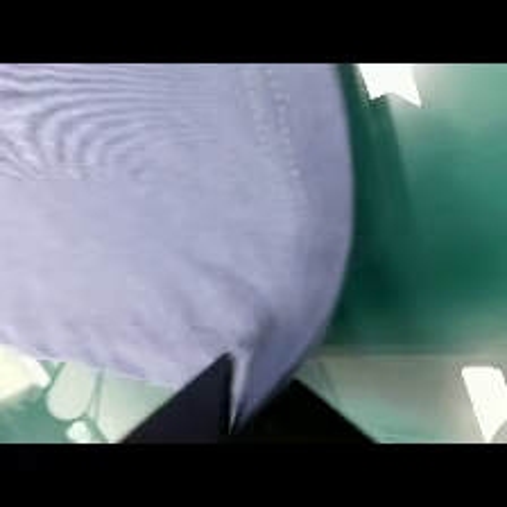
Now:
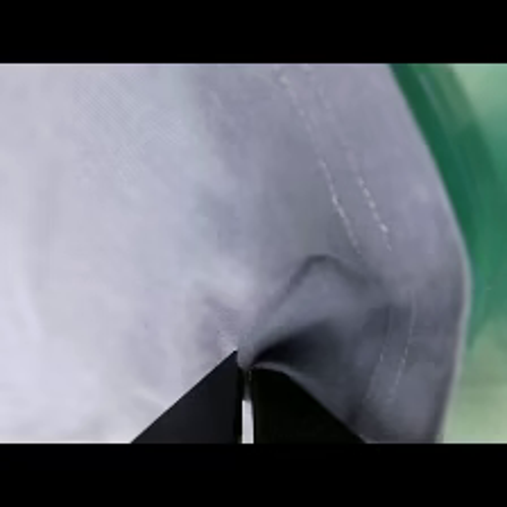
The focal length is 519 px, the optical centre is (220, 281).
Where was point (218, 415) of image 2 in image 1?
on the gripper
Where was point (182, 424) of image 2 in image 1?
on the gripper
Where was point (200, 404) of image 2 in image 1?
on the gripper
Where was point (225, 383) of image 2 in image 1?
on the gripper
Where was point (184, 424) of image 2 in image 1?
on the gripper
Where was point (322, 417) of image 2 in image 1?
on the gripper
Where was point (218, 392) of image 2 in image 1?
on the gripper
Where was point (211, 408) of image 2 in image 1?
on the gripper
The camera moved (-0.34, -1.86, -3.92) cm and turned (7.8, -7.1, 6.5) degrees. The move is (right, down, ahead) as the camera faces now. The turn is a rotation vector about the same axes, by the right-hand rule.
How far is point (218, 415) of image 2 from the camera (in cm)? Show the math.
Same point in image 1: it moves with the camera, so can't triangulate
Estimated depth ≈ 12.5 cm
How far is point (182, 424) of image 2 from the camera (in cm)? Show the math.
Same point in image 1: it moves with the camera, so can't triangulate
Estimated depth ≈ 11.6 cm
